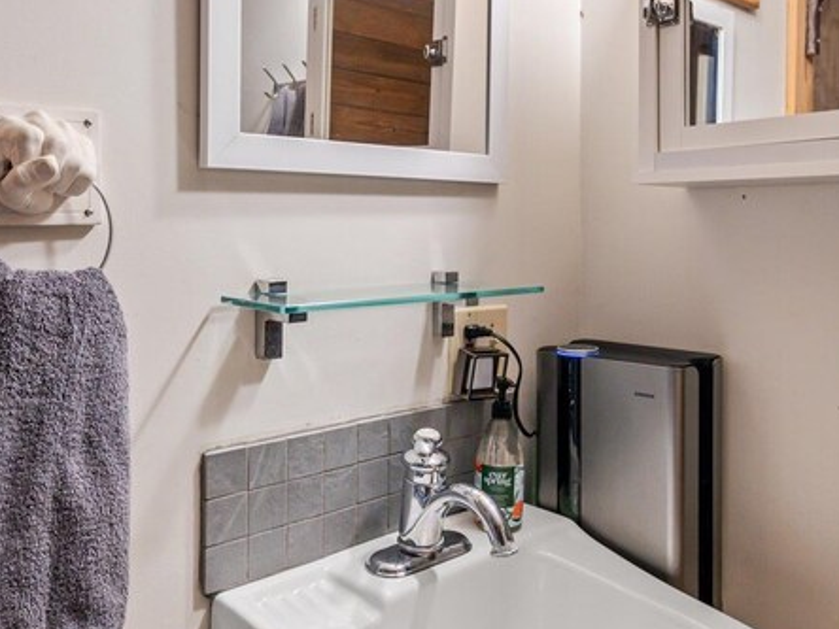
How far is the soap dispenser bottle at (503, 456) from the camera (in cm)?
119.2
